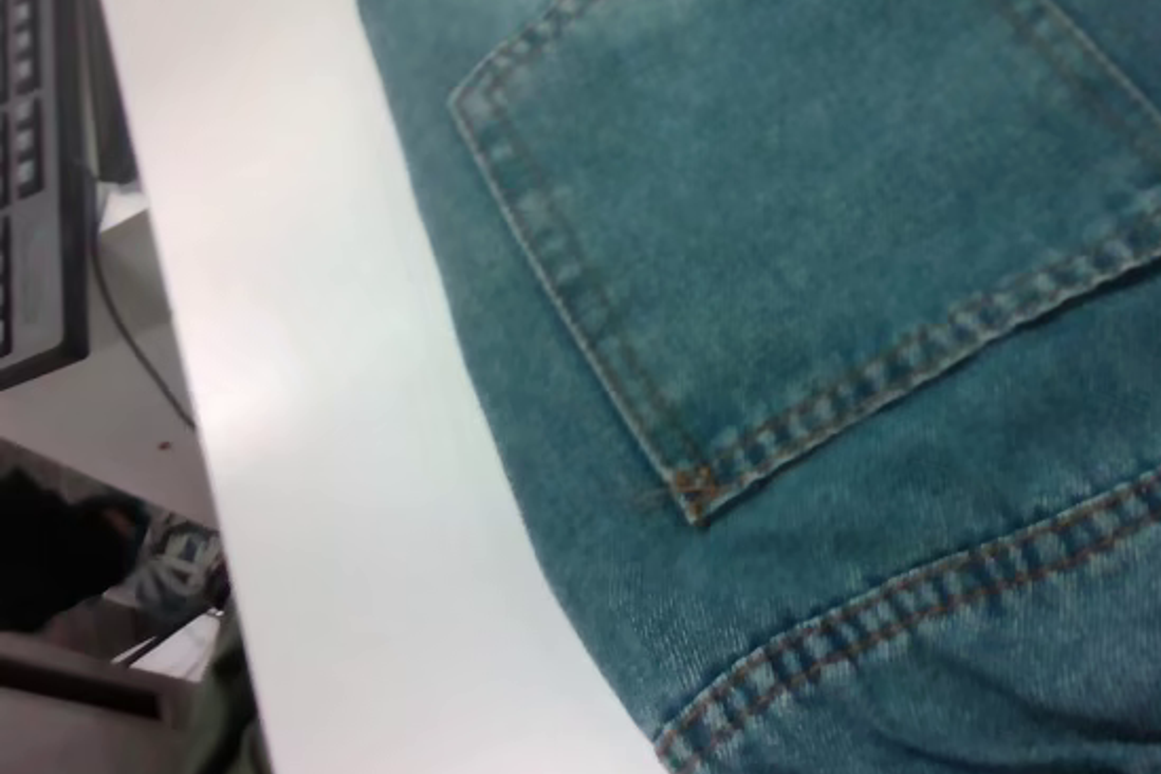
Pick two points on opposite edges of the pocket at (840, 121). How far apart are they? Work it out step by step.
True span ≈ 12.2 cm
Opposite edges: (545, 290), (1050, 1)
Apparent span = √((1050 - 545)² + (290 - 1)²) = 582 px
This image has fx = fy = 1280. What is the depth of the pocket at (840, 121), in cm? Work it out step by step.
Depth = focal length × true span / apparent span = 1280 × 12.2 / 582 = 26.8 cm
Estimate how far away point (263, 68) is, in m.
0.342
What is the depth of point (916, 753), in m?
0.223
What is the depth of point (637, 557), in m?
0.252
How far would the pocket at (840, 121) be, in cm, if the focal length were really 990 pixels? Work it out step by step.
Depth = focal length × true span / apparent span = 990 × 12.2 / 582 = 20.8 cm
